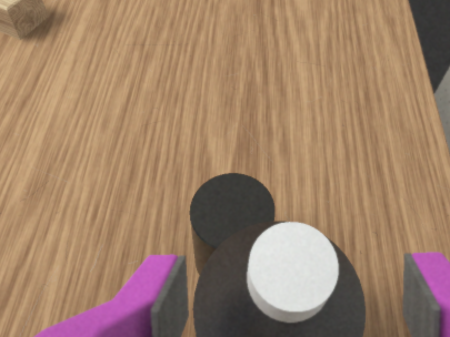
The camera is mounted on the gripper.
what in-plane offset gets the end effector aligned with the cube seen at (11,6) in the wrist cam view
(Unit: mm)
222 millimeters left, 99 millimeters up
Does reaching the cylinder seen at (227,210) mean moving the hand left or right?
left
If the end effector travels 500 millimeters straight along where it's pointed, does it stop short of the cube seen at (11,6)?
nope
